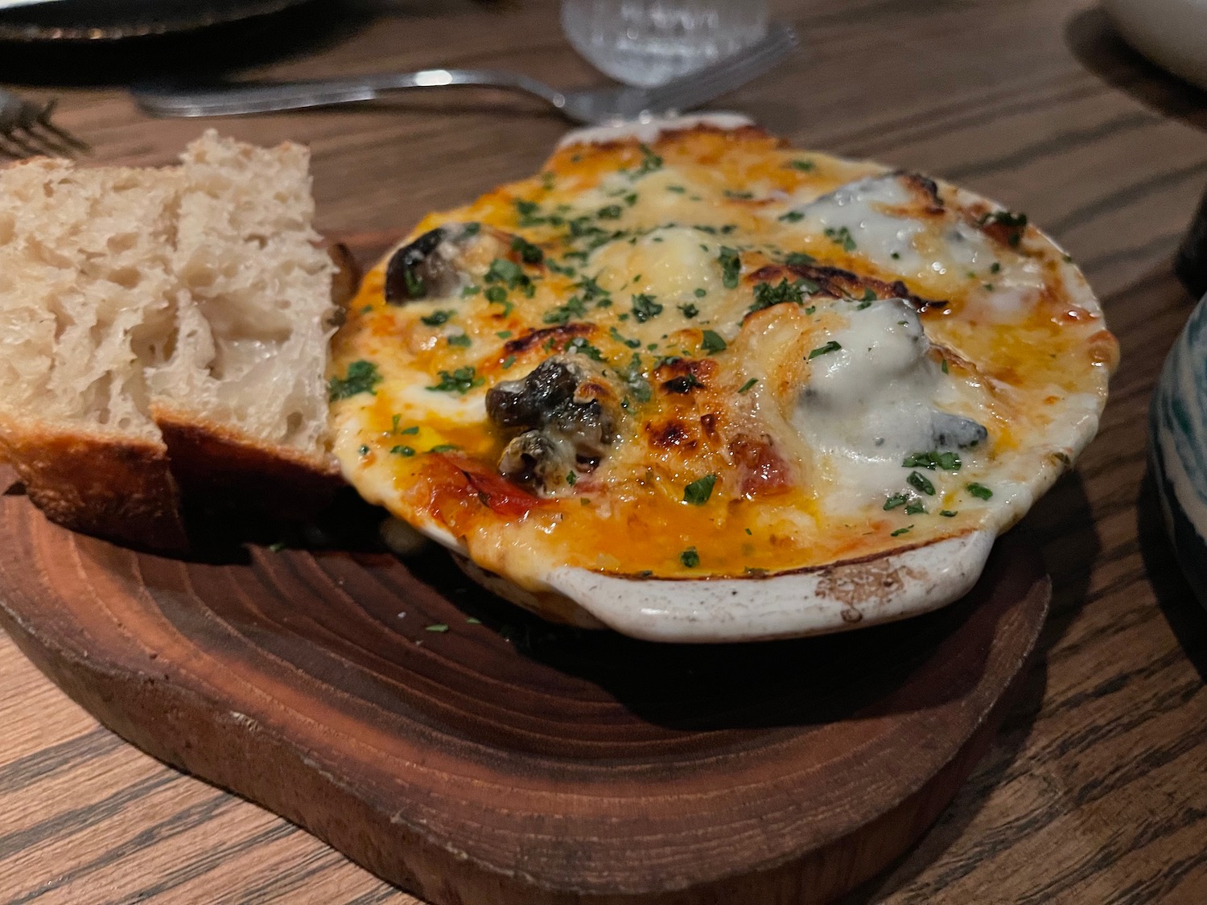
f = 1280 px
Straight-line distance, the fork near 514,81 to the fork handle near 327,91?

approx. 6.0 cm

Tell me the distance from the camera to pixel 747,284.

approx. 23.2 cm

Please report the distance between the lens and the fork near 514,81.

approx. 41.9 cm

How far away from the viewer does the baked cheese dish near 714,374 sit?

approx. 21.6 cm

